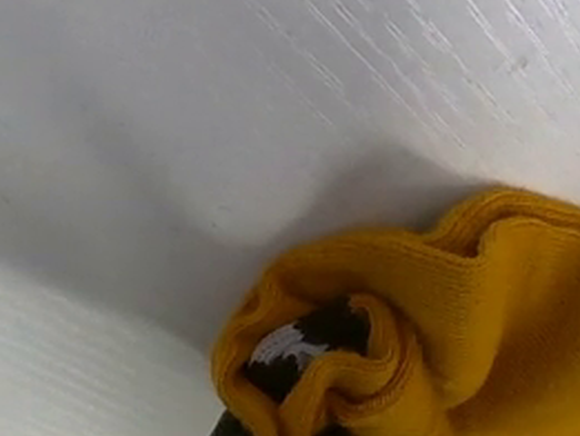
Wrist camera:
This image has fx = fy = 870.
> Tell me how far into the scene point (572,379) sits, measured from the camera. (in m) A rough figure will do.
~0.15 meters
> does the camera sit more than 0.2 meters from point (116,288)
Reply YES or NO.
NO
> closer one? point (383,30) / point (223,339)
point (383,30)
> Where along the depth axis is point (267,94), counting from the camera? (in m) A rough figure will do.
~0.12 meters
